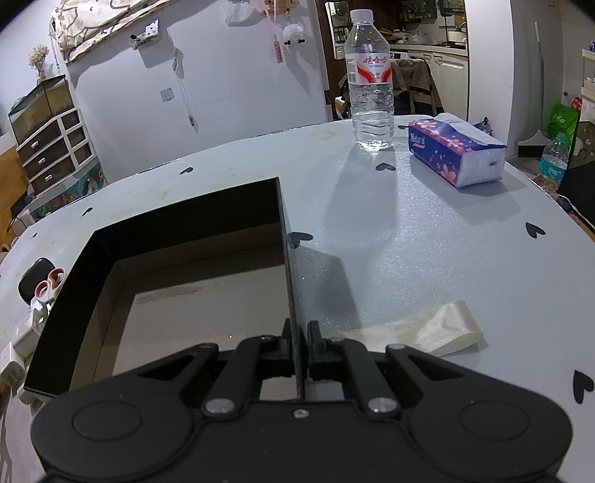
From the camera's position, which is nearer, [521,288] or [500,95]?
[521,288]

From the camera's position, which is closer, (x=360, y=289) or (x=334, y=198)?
(x=360, y=289)

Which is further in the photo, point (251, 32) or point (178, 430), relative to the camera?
point (251, 32)

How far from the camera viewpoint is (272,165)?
40.0 centimetres

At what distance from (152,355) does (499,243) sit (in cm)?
31.8

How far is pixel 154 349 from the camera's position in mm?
189

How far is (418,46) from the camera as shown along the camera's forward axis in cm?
163.6

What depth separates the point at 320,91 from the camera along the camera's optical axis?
102.8 centimetres

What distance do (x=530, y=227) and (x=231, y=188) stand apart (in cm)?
29.8

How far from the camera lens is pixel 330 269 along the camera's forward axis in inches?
8.89

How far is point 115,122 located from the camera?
3.066 ft

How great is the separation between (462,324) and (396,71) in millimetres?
1192

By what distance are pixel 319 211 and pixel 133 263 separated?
205 mm

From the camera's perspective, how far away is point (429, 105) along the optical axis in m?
1.013

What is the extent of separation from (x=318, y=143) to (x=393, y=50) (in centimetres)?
260.4

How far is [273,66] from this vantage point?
3.038ft

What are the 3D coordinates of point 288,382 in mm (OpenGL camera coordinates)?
(-9, -73, -150)

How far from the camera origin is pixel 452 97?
1513 millimetres

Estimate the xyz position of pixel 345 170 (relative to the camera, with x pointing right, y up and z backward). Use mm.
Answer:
(55, 116, -352)

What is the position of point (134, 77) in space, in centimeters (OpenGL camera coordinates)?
(-72.7, 77.3, -82.7)

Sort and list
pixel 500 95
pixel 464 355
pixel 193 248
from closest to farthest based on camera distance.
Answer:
pixel 464 355, pixel 193 248, pixel 500 95

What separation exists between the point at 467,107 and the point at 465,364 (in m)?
1.920

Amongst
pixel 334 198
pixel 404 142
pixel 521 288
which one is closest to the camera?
pixel 521 288
